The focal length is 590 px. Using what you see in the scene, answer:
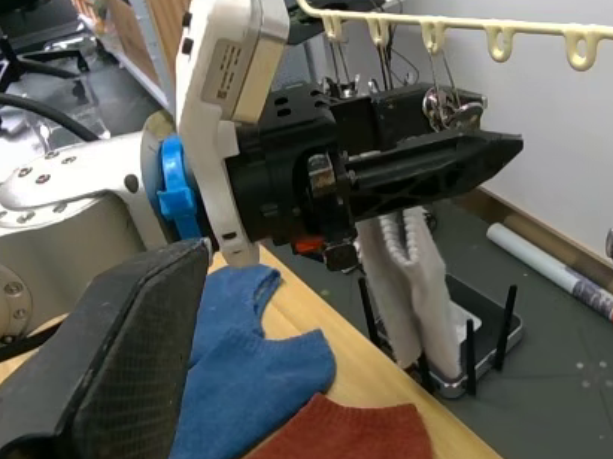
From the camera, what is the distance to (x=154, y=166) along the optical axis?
222 mm

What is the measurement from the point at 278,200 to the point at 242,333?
0.256 meters

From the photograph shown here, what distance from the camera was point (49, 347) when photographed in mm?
72

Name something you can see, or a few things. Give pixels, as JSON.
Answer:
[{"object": "light grey sock", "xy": [415, 280]}]

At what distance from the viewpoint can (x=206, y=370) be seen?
1.415 ft

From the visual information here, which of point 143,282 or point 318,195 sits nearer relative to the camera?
point 143,282

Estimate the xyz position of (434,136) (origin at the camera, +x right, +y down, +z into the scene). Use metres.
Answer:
(0.050, -0.036, 0.221)

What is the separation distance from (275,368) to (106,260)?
9.03 inches

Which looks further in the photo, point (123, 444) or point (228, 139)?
point (228, 139)

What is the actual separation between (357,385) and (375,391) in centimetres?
1.4

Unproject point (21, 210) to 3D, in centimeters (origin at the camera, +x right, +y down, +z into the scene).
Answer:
(-9.8, -0.7, 21.0)

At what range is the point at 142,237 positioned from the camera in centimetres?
22.4

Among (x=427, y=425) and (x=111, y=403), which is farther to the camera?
(x=427, y=425)

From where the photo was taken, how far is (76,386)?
0.065 meters

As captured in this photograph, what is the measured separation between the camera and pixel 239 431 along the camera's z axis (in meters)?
0.389

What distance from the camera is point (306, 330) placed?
1.482 feet

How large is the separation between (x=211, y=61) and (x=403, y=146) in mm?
80

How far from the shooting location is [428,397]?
38.6cm
